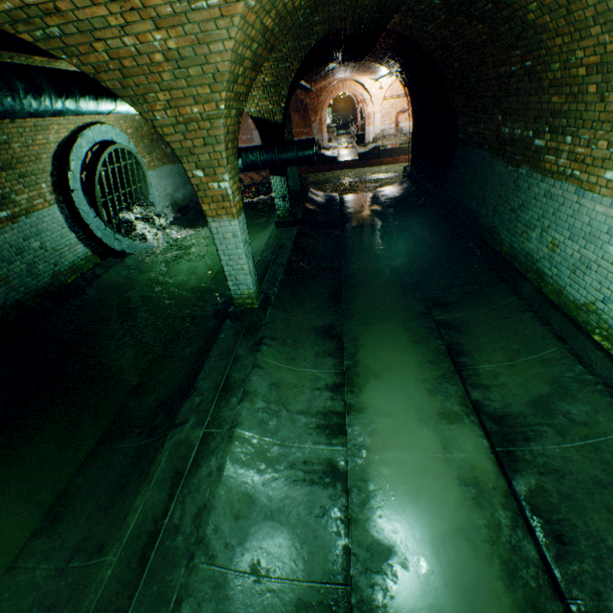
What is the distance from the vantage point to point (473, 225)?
23.4 ft

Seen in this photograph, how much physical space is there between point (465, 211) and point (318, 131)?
21844 millimetres

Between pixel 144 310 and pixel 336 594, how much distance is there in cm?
664

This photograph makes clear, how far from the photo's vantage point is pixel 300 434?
149 inches

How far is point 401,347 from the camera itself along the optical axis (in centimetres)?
515

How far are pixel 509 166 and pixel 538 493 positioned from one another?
5.16 metres

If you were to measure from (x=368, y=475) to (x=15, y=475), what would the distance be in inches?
178

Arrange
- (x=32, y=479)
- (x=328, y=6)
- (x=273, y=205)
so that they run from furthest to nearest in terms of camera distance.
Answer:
1. (x=273, y=205)
2. (x=328, y=6)
3. (x=32, y=479)

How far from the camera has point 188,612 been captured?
232cm

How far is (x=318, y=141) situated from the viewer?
25.7m

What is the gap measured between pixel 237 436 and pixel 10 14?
448cm

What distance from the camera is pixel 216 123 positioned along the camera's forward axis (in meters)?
3.70

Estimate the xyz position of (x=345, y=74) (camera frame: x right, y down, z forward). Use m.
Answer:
(2.34, -14.01, 18.48)

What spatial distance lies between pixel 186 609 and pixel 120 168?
978 centimetres

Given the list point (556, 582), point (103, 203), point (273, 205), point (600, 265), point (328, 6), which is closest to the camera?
point (556, 582)

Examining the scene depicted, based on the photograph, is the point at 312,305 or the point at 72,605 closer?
the point at 72,605

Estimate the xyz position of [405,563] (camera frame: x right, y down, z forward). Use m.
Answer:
(0.90, 2.32, 2.77)

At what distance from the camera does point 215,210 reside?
4477mm

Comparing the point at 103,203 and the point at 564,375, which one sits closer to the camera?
the point at 564,375

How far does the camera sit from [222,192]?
4.32m

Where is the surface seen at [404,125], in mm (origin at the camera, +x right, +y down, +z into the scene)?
(7938, -14598, 24781)

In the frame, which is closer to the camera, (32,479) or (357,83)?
(32,479)

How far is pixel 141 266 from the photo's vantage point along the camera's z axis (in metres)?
8.98
